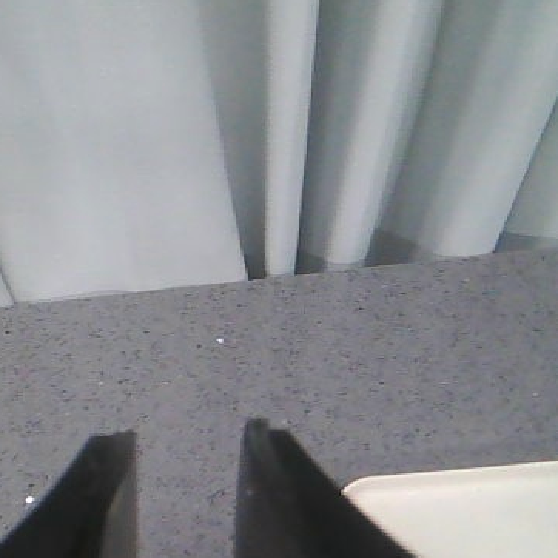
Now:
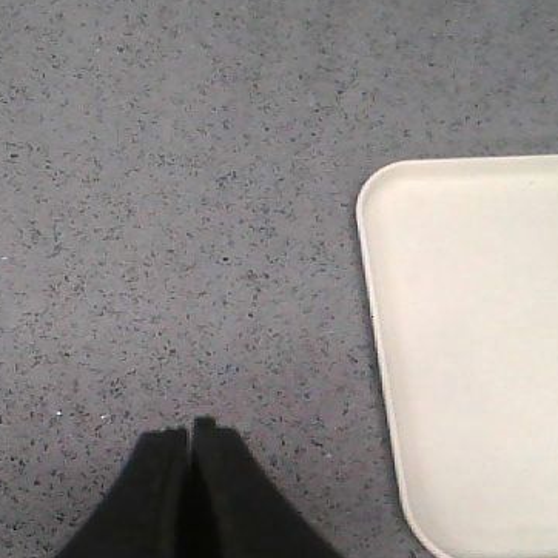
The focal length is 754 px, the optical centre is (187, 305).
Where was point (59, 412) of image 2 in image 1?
out of view
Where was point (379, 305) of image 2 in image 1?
out of view
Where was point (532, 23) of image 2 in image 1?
[462, 342]
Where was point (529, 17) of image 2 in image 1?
[459, 337]
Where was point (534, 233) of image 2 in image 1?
[487, 539]
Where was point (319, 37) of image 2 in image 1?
[286, 363]
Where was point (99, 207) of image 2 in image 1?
hidden
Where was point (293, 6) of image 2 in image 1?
[262, 336]
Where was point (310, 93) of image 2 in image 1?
[282, 413]
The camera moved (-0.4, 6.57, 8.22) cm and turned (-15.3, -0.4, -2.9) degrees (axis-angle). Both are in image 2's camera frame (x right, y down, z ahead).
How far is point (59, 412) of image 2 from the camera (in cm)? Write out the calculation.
In image 1: out of view, so can't triangulate
Depth ≈ 38.5 cm
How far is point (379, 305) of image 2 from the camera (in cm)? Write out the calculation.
In image 1: out of view, so can't triangulate
Depth ≈ 40.7 cm
